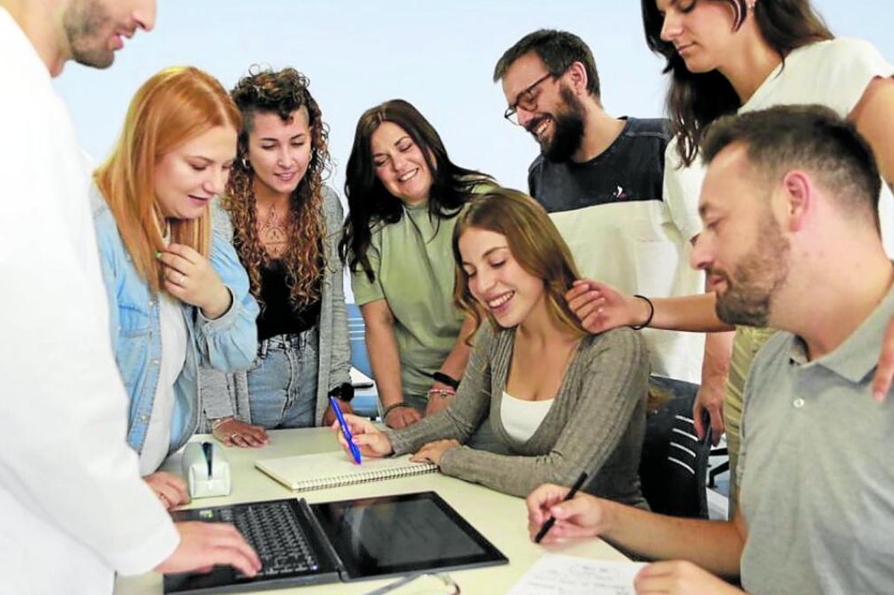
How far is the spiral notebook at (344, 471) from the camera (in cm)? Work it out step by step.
Edges: (255, 464), (436, 469)
Real size ≈ 34.4 cm
Apparent size = √((436 − 255)² + (469 − 464)²) = 181 px
Focal length ≈ 870 px
Depth = focal length × real size ÷ apparent size = 870 × 34.4 ÷ 181 = 165.3 cm
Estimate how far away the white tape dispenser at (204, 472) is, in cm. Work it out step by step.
Edges: (206, 438), (206, 498)
Real size ≈ 10.7 cm
Apparent size = 498 − 438 = 60 px
Depth = focal length × real size ÷ apparent size = 870 × 10.7 ÷ 60 = 155.2 cm
